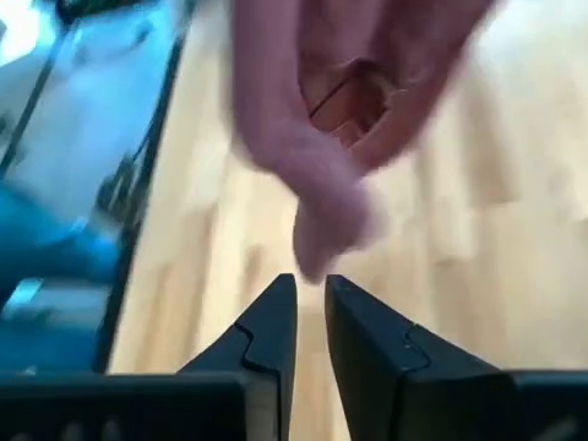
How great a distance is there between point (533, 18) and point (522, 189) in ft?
0.769

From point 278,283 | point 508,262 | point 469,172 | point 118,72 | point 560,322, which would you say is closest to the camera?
point 278,283

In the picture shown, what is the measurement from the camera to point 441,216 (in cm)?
39.1

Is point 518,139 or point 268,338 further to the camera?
point 518,139

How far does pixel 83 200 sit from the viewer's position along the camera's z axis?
1.707 meters

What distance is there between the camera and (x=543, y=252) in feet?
1.160

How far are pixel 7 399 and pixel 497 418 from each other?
0.147ft

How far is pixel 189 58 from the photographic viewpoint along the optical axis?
60.1 centimetres

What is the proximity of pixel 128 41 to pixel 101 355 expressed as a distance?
7.447 feet

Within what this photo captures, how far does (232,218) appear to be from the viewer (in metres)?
0.449

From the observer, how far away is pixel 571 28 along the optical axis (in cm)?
45.5

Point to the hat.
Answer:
(344,110)

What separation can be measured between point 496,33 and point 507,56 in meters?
0.041

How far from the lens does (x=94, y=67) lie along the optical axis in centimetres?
216.9

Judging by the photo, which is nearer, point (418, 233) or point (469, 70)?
point (418, 233)

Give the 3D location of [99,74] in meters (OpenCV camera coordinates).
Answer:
(-1.065, -0.802, 2.127)

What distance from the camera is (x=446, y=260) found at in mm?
371

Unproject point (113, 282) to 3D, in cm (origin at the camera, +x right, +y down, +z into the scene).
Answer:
(-21.6, 7.4, 46.5)
